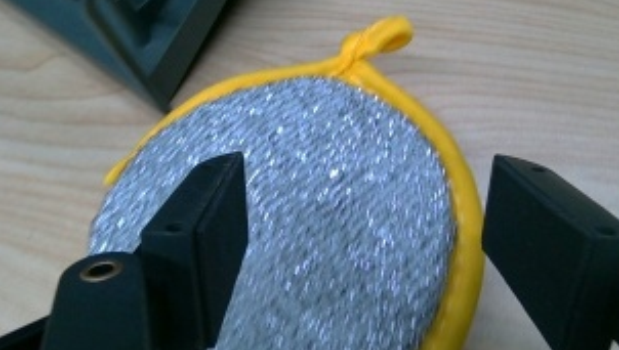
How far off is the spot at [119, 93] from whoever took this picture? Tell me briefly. About 19.4 centimetres from the camera.
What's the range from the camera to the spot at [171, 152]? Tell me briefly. The camera is 14.2 centimetres from the spot at [171, 152].
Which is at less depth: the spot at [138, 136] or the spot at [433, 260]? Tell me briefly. The spot at [433, 260] is closest.
